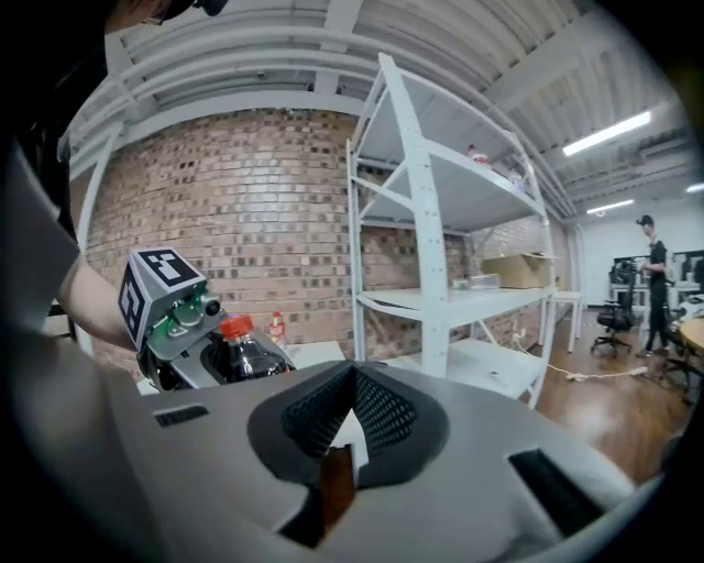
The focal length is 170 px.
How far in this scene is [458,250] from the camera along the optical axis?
1.153 m

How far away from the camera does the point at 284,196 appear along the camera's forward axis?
0.855 metres

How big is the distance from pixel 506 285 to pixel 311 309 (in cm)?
93.0

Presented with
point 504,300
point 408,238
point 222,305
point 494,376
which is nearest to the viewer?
point 504,300

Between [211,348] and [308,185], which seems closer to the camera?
[211,348]

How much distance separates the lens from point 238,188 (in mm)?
788

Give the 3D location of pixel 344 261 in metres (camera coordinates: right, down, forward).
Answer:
(-0.044, -0.090, 0.928)

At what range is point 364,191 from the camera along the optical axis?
0.980 meters

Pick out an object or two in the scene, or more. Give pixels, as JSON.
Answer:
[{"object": "held bottle", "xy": [242, 353]}]

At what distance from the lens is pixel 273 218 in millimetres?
838

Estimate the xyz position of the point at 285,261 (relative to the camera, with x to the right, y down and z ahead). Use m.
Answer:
(-0.359, -0.085, 0.848)

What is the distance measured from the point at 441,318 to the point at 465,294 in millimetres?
264

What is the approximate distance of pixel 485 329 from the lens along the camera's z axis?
1.011 m

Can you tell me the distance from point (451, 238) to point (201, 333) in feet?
4.595

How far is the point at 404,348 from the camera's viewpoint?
3.283 ft

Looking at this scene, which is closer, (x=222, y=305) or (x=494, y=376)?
(x=494, y=376)

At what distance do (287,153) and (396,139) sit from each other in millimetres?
661

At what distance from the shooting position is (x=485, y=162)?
58.5 centimetres
